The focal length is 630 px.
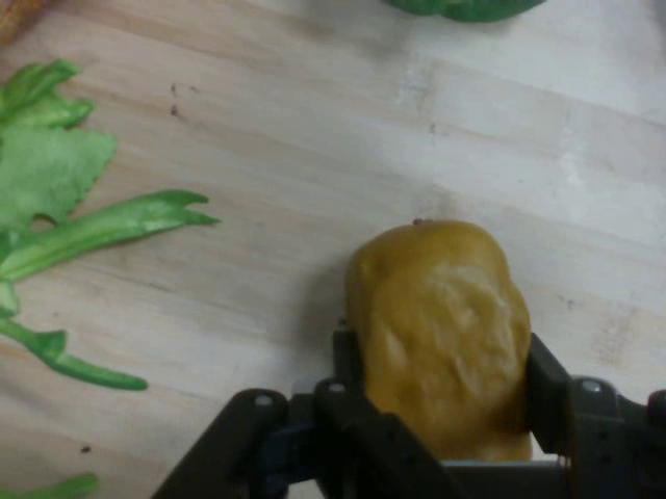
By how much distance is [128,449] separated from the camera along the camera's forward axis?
0.212 meters

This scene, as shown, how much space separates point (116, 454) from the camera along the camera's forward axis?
21.2 cm

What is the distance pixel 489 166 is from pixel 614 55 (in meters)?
0.067

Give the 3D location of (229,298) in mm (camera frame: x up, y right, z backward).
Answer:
(-18, -37, -221)

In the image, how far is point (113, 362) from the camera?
0.215 metres

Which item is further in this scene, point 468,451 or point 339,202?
point 339,202

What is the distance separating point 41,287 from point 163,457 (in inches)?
2.81

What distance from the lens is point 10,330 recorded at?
160 mm

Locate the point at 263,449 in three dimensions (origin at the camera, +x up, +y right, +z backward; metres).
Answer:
(-0.039, -0.013, -0.122)

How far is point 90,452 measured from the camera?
0.211m

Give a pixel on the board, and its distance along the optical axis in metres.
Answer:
(313,136), 0.230 metres

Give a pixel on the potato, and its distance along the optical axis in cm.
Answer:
(442,323), 15.8 cm

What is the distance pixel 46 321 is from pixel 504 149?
0.174 meters

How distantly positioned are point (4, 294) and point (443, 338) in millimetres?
108

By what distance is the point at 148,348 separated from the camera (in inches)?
8.53

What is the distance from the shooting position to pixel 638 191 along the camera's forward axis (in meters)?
0.238

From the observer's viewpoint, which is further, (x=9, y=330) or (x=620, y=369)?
(x=620, y=369)

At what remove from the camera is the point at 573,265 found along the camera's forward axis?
0.233 meters

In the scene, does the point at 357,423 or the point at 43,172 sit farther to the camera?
the point at 43,172
